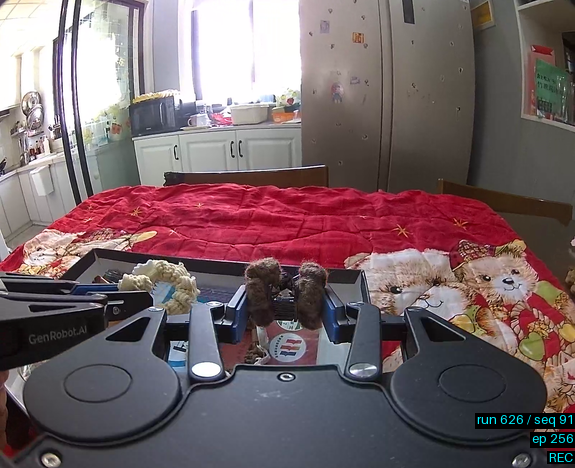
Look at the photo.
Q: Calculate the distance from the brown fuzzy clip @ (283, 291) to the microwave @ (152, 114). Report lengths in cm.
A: 203.8
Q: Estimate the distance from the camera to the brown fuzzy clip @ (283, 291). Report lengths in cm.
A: 13.3
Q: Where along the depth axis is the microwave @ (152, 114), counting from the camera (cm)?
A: 169.1
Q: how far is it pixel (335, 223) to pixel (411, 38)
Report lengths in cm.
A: 115.8
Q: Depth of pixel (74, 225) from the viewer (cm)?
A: 42.8
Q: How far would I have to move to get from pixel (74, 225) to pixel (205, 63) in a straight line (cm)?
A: 202.3
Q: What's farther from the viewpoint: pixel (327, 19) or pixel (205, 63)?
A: pixel (205, 63)
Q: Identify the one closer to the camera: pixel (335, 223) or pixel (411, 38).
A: pixel (335, 223)
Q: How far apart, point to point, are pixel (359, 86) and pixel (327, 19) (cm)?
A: 37.1
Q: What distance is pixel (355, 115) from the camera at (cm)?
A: 116.3
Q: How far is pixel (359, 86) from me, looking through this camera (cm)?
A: 109.7
